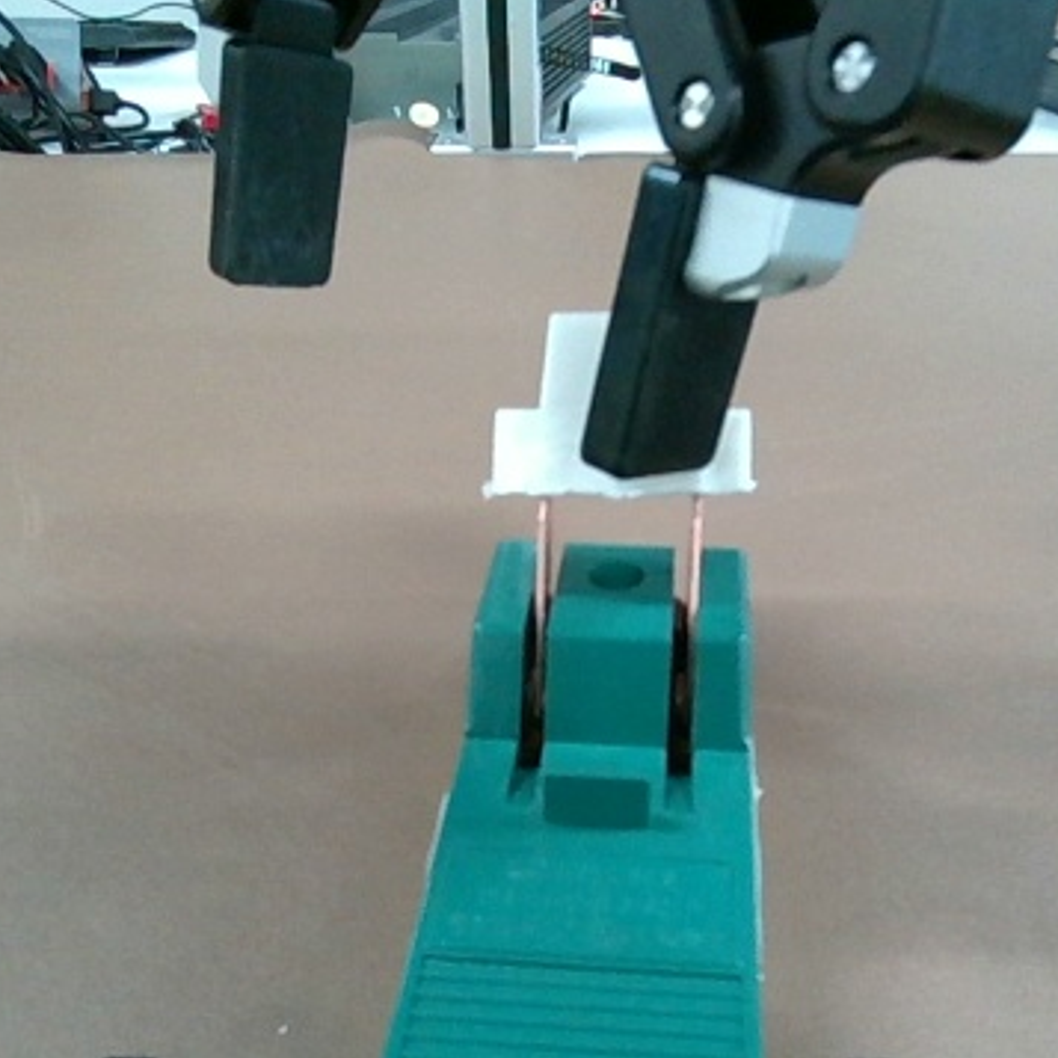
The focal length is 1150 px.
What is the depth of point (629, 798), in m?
0.156
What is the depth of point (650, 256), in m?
0.156
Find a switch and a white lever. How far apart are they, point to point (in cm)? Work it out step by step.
Switch: pixel (579, 967), depth ~ 13.8 cm
White lever: pixel (534, 419), depth ~ 18.1 cm
Difference across the image ~ 7.6 cm
Depth difference = 18.1 - 13.8 = 4.3 cm
Total distance = sqrt(difference across the image**2 + depth difference**2) = sqrt(7.6**2 + 4.3**2) = 8.7 cm
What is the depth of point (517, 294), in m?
0.447
